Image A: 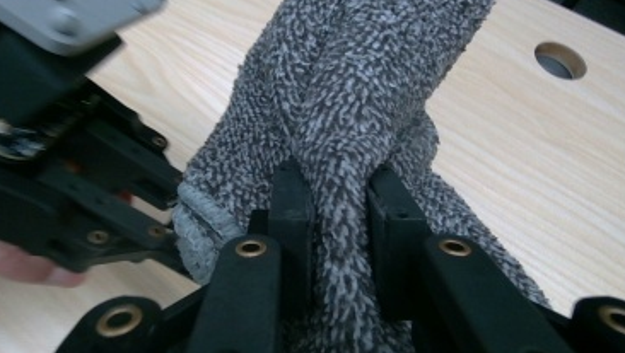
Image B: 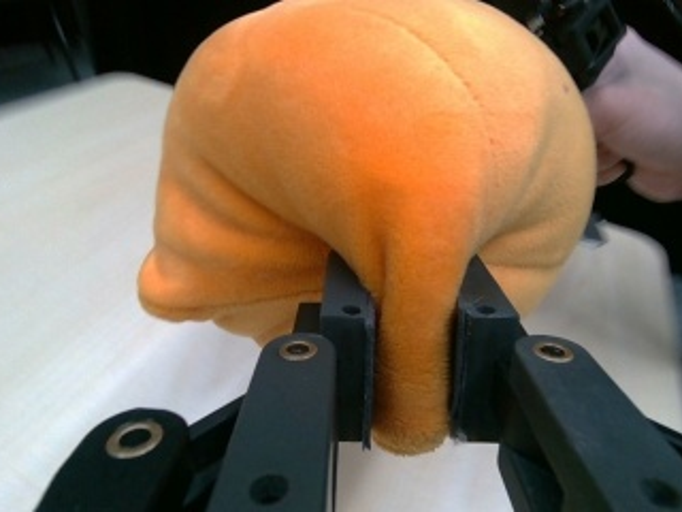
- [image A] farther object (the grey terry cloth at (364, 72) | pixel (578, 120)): pixel (578, 120)
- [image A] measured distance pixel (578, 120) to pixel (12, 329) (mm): 440
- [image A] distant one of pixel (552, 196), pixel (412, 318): pixel (552, 196)
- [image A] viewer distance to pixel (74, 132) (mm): 144
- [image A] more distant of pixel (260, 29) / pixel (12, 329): pixel (260, 29)
